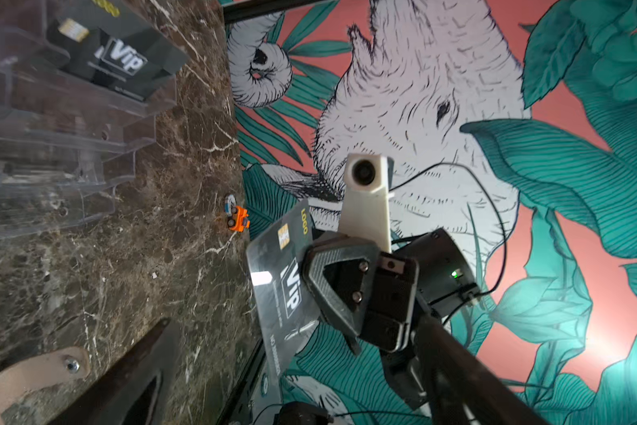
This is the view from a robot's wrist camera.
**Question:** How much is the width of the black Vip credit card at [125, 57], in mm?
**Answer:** It's about 50 mm across.

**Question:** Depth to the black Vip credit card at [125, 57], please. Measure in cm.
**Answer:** It's about 17.4 cm away.

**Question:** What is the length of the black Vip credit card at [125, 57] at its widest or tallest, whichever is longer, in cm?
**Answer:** It comes to about 7.8 cm.

